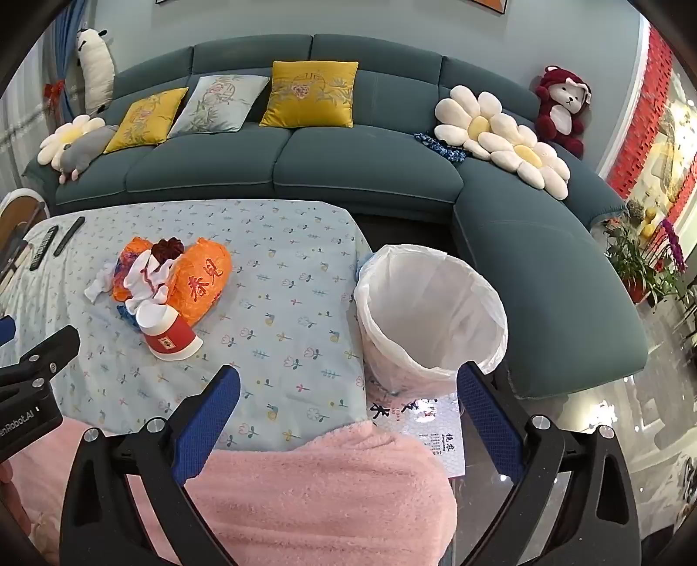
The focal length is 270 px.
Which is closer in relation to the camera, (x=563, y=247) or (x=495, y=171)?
(x=563, y=247)

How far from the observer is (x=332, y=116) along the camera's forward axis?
1005 mm

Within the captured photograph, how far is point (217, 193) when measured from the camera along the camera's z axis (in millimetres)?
873

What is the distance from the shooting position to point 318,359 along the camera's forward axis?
0.347 metres

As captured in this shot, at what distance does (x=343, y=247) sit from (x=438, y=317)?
0.800 feet

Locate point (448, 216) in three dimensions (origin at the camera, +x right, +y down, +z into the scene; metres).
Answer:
(0.383, -0.300, 0.979)

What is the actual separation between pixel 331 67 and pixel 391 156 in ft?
1.990

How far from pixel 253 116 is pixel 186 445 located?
1.417 metres

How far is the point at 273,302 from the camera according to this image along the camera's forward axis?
39.7 cm

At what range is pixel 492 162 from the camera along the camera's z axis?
1049 mm

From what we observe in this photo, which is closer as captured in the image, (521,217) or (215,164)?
(521,217)

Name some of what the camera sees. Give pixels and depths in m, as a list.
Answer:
- bag-lined trash bin [429, 317]: 0.555 m

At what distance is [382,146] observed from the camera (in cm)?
93.5

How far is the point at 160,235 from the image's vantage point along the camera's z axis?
0.466 meters

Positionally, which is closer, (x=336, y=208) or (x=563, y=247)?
(x=336, y=208)

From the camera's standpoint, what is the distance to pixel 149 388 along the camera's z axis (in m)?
0.276

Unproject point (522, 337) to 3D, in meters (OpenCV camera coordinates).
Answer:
(0.389, 0.100, 0.518)

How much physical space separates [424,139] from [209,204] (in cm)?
94.5
